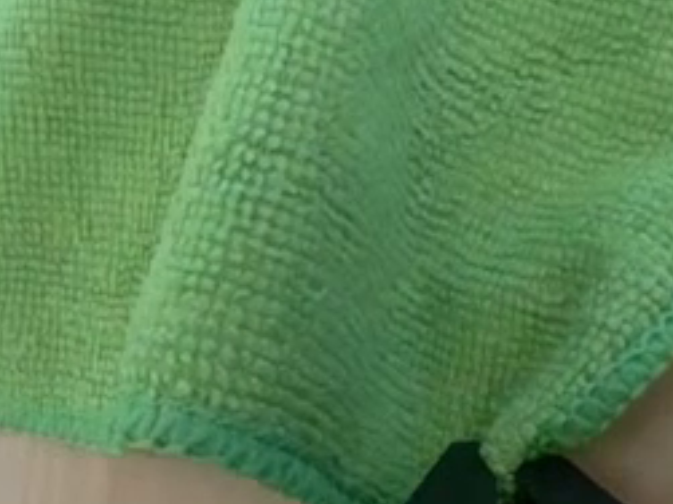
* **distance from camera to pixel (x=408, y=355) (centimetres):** 11.0
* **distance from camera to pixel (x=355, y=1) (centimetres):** 11.0
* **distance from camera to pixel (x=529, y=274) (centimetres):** 10.6
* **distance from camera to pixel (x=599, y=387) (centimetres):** 9.8
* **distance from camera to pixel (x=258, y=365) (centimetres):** 10.4
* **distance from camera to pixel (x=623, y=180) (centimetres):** 10.4
